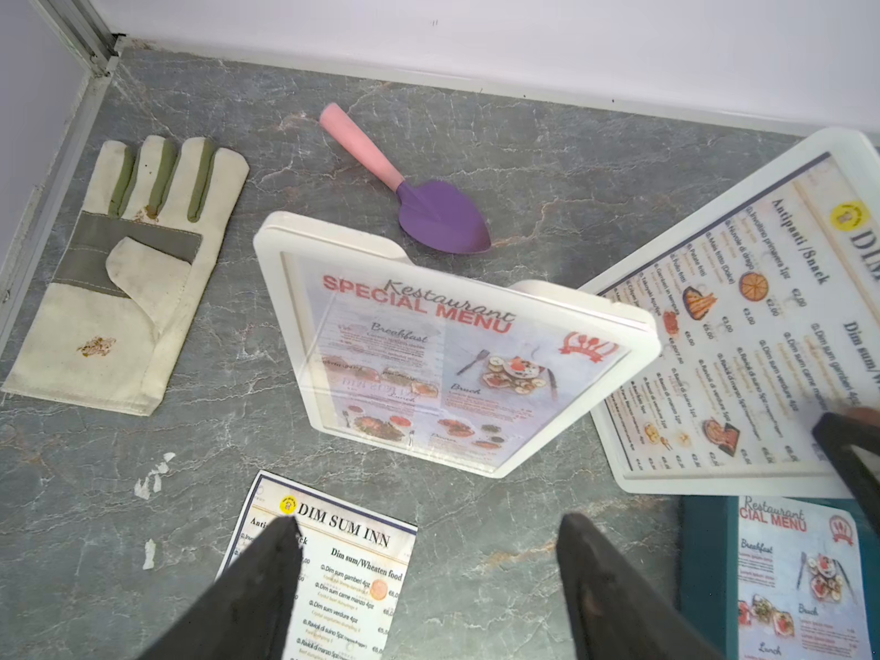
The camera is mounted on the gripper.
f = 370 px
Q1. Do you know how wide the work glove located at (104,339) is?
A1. Just about 13.5 cm.

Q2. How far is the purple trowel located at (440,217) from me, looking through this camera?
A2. That's 38.5 cm.

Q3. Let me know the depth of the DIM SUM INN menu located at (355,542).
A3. I'd estimate 30.4 cm.

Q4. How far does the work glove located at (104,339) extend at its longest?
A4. It measures roughly 25.5 cm.

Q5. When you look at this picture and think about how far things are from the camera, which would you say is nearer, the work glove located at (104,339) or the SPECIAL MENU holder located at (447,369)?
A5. The SPECIAL MENU holder is nearer.

